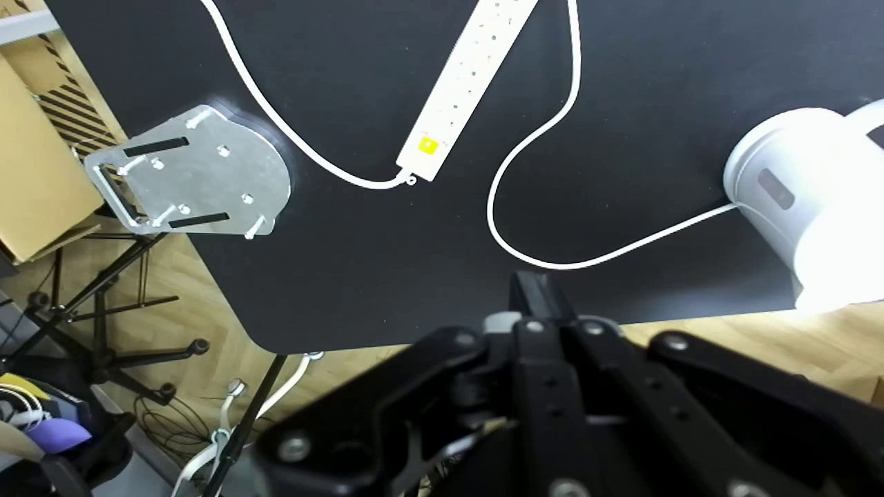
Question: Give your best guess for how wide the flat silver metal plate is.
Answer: 16.7 cm

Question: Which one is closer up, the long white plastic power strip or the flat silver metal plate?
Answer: the long white plastic power strip

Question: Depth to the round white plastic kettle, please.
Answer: 45.8 cm

